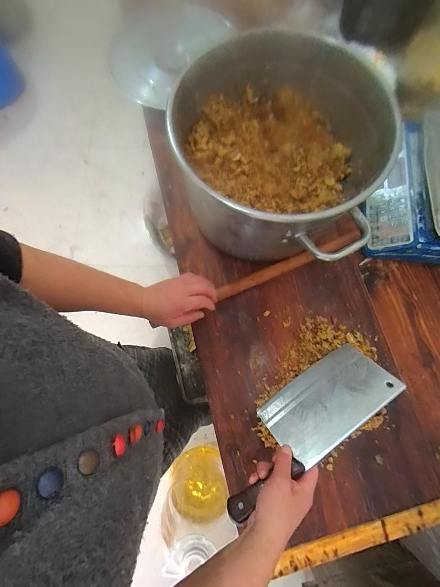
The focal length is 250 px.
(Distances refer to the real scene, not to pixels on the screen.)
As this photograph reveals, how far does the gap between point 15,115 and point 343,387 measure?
169.2cm

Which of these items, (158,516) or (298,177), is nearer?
(298,177)

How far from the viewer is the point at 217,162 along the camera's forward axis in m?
0.44

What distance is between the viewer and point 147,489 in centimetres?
22.3

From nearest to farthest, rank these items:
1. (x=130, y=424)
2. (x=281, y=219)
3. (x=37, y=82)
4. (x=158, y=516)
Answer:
(x=130, y=424), (x=281, y=219), (x=158, y=516), (x=37, y=82)

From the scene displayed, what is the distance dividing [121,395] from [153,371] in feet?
1.17

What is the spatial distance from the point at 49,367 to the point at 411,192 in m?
0.66

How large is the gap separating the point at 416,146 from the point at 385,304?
338 millimetres

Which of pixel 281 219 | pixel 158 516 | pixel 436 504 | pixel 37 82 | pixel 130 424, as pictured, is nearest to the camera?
pixel 130 424

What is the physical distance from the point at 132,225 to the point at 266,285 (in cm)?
93.4

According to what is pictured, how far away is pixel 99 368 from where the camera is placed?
0.688ft

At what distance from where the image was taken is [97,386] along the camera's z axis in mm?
200

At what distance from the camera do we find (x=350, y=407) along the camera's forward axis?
0.39 m

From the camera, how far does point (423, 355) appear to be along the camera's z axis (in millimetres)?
502

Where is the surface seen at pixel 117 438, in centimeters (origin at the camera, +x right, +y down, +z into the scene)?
(-7.9, 11.2, 19.0)

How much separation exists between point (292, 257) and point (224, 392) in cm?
30.1

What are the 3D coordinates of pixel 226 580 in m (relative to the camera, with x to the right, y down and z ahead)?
(0.006, 0.306, 0.262)

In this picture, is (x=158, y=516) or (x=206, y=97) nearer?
(x=206, y=97)

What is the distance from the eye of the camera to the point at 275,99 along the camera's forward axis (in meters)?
0.49

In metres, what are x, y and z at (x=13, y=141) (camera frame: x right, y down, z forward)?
(-0.978, -0.719, 1.162)

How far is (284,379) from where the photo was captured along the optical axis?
1.560ft

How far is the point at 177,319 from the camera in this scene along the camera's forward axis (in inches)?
16.34

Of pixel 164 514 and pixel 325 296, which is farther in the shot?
pixel 164 514
